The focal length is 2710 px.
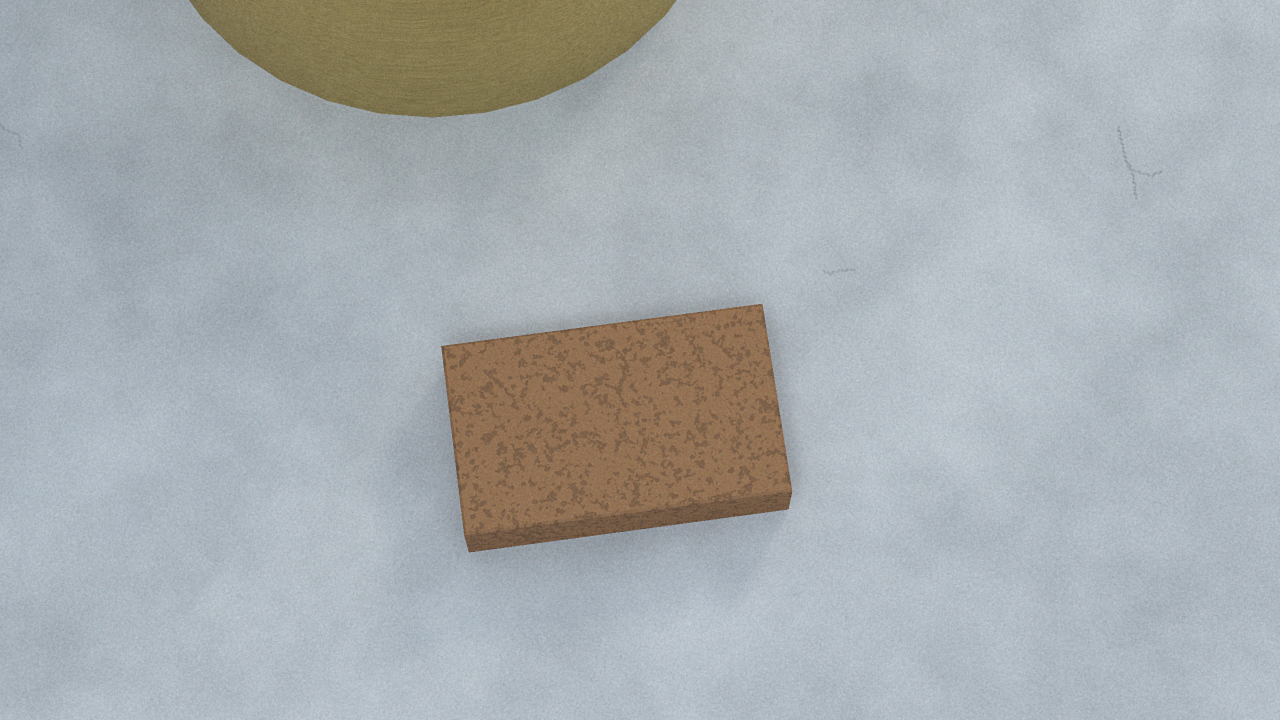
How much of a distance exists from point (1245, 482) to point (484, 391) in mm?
233

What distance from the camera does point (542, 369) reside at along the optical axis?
0.812 metres

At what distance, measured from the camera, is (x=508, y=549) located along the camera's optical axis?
82.1 centimetres

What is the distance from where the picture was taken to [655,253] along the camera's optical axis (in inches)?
33.40

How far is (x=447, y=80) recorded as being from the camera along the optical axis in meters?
0.833

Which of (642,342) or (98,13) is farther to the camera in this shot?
(98,13)

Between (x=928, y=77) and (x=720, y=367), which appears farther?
(x=928, y=77)

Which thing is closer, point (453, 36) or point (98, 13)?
point (453, 36)

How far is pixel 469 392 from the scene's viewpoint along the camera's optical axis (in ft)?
2.658

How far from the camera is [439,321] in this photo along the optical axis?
842mm

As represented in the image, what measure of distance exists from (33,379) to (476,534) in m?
0.151

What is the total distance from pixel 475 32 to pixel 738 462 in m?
0.149

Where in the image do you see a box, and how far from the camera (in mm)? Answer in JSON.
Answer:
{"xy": [616, 428], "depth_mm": 807}

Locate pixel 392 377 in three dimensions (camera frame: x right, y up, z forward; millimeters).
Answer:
(-76, -5, 837)

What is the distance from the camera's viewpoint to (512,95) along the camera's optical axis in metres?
0.854

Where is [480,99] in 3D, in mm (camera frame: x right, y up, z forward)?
(-50, 82, 851)

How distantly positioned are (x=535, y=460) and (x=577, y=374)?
29 mm

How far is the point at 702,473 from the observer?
2.634ft
